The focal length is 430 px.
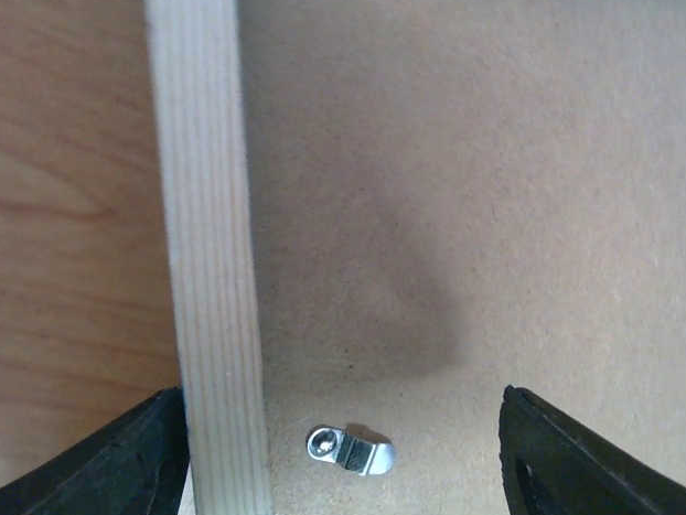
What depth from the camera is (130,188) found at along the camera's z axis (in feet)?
0.294

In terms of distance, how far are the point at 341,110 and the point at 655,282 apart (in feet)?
0.403

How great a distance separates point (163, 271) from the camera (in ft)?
0.305

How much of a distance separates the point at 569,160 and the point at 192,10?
11.2 centimetres

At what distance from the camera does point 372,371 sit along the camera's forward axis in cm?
11.3

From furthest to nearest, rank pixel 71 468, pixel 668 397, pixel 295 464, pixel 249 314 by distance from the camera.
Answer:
pixel 668 397 > pixel 295 464 > pixel 249 314 > pixel 71 468

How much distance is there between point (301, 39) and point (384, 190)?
41 mm

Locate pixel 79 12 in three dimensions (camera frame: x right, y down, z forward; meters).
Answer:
(-0.052, -0.049, 0.084)

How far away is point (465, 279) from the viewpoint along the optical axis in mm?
121

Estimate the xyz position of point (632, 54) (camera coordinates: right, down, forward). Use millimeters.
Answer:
(92, -65, 138)

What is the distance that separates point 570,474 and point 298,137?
0.283 feet

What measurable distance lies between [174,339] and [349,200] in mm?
52

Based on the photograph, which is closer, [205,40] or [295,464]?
[205,40]

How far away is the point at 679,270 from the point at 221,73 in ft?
0.532

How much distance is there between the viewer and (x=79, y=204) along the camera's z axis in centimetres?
8.6

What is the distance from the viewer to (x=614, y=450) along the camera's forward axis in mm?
66

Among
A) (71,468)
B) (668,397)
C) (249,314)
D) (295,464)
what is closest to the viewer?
(71,468)

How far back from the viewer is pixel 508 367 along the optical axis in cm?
12.8

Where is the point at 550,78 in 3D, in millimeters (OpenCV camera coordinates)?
(62, -53, 128)

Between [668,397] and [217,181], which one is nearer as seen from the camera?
[217,181]

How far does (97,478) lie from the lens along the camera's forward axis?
0.063 meters

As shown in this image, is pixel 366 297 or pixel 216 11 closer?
pixel 216 11

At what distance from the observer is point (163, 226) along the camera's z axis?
92 mm
